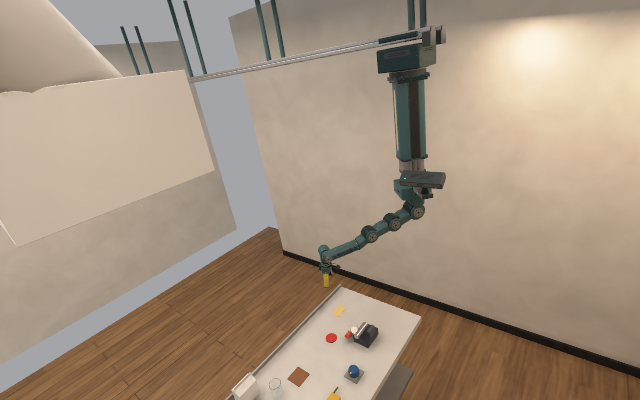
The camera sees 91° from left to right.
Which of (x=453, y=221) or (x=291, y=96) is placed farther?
(x=291, y=96)

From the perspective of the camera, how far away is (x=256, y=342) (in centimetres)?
308.5

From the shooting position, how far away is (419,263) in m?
3.059

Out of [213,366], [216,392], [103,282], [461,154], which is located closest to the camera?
[461,154]

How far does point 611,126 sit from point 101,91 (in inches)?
96.14

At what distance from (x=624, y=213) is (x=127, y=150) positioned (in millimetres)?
2623

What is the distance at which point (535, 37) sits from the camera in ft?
6.100

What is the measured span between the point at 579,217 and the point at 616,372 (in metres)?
1.246

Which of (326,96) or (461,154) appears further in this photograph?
(326,96)

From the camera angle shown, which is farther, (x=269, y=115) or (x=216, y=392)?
(x=269, y=115)

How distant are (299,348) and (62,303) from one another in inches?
136.36

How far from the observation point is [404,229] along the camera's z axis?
3.008 m

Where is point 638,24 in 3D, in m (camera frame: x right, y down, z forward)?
(1.619, -0.892, 1.593)

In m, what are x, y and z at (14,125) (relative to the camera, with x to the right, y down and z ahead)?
(-0.575, -0.140, 0.590)

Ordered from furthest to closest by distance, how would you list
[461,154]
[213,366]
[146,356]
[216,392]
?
[146,356] → [213,366] → [216,392] → [461,154]

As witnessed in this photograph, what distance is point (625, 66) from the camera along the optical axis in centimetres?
167.9

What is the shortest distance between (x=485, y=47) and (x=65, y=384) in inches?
178.88

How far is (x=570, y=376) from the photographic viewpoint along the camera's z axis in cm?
231.7

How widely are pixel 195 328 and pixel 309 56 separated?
3011mm

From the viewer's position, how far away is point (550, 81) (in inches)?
74.69

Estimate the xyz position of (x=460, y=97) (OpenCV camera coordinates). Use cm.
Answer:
(100.5, -73.3, 224.2)

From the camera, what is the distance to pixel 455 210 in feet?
8.556

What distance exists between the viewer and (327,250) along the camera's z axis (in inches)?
75.17
